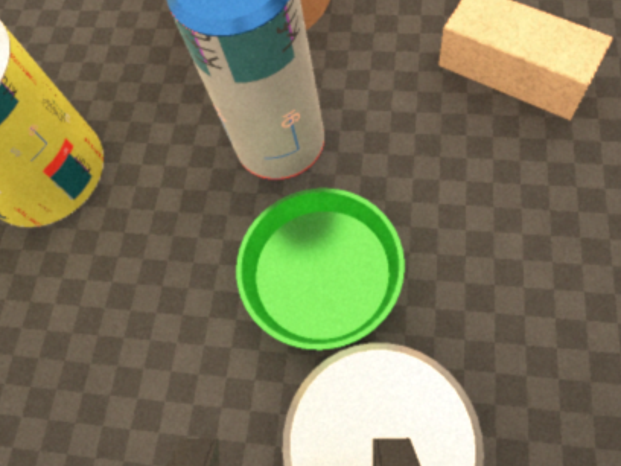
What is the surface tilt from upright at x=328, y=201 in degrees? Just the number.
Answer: 22
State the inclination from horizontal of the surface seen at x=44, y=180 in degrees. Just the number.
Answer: 90
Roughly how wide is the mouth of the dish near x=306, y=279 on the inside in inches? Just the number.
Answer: 3.2
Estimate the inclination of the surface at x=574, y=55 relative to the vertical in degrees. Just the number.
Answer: 90
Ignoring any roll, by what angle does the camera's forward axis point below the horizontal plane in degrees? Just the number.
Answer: 68
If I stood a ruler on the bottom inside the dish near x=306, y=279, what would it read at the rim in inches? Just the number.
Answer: 0.5
